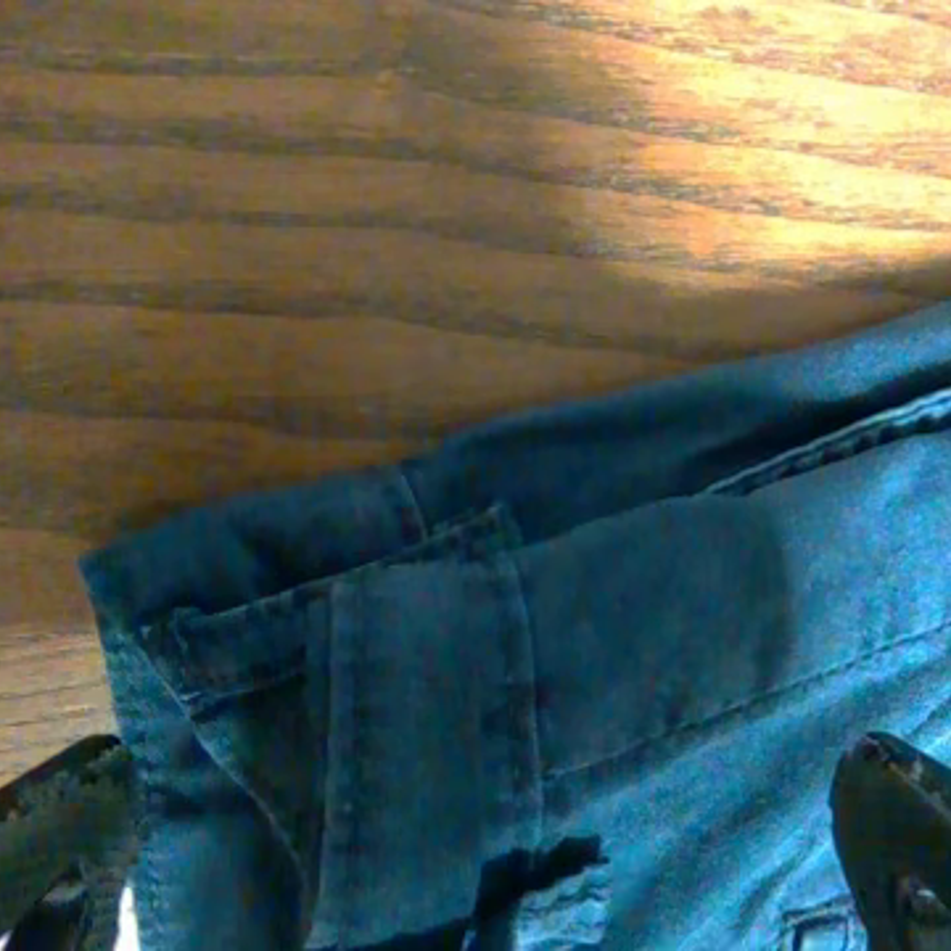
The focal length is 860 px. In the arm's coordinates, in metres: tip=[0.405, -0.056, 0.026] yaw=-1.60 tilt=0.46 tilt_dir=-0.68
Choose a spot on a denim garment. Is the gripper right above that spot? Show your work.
Denim garment: at (505, 664)
Spot straight below the gripper: (450, 725)
Error right in the picture ~ 0.009 m
Error up in the picture ~ 0.007 m
Picture right, in the arm's axes = (cos(yaw), sin(yaw)) = (cos(-1.60), sin(-1.60)) = (-0.029, -1.000)
Picture up, in the arm's axes = (-sin(yaw), cos(yaw)) = (1.000, -0.029)
Move = error right * picture right + error up * picture up = 0.009 * (-0.029, -1.000) + 0.007 * (1.000, -0.029) = (0.007, -0.009) m
Target = tip + move = (0.405, -0.056) + (0.007, -0.009) = (0.412, -0.065) m
Length of the move = sqrt(0.007**2 + (-0.009)**2) = 0.011 m
Lined up (within 0.02 m)? 0.011 < 0.02, so yes
